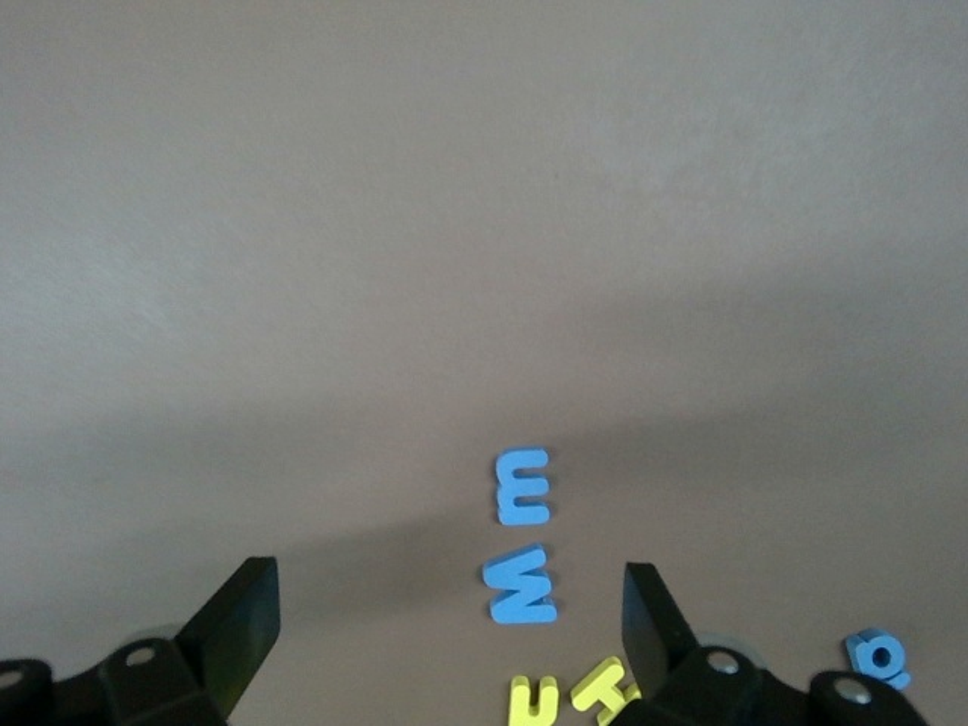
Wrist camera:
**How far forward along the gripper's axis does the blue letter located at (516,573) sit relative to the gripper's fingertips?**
Around 4.6 in to go.

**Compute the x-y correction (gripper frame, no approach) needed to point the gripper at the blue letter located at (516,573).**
Move the gripper 0.9 in right and 1.9 in down.

